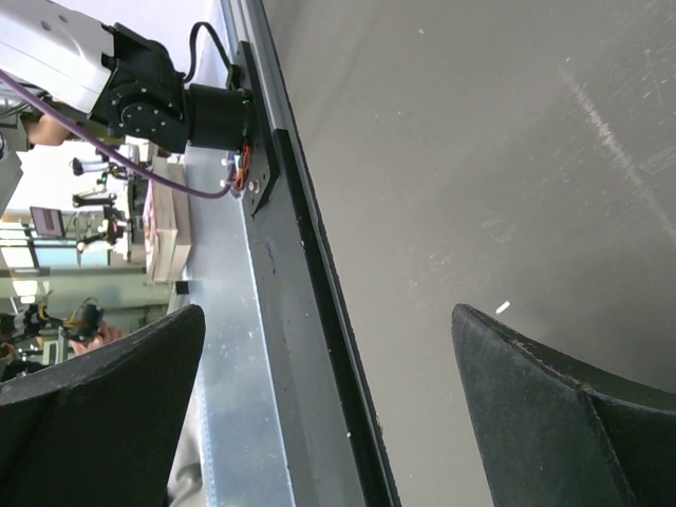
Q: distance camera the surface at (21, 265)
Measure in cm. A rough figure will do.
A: It's roughly 397 centimeters from the lens.
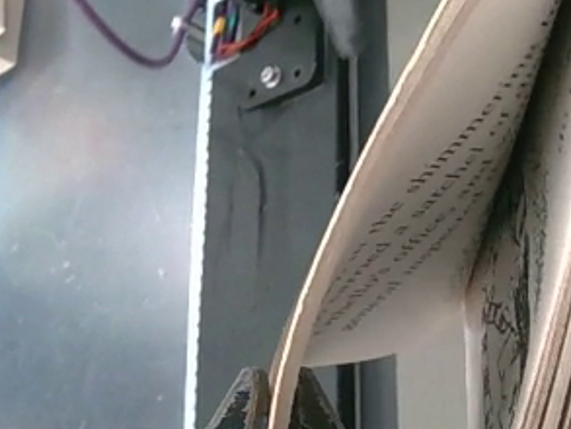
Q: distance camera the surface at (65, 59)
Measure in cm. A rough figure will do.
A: It's roughly 74 centimeters from the lens.
